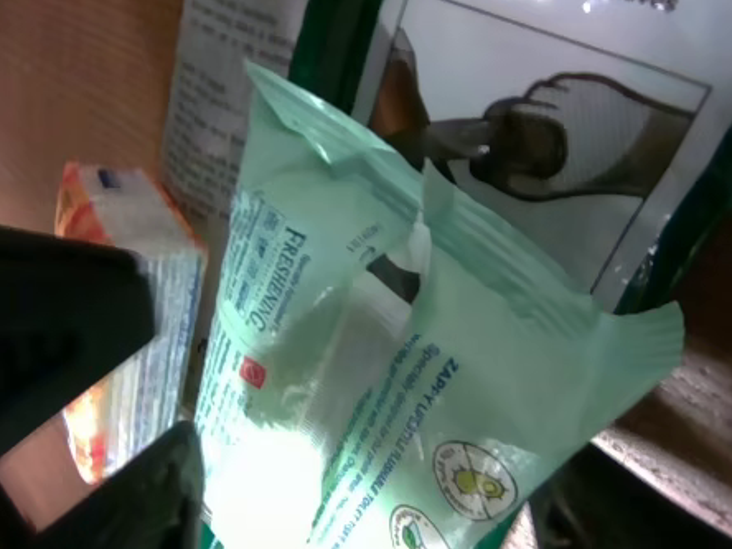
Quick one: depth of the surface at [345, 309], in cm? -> 8.3 centimetres
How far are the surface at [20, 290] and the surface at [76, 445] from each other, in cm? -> 7.7 centimetres
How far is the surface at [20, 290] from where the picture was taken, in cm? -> 8.3 centimetres
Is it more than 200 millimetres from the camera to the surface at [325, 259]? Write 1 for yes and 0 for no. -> 0
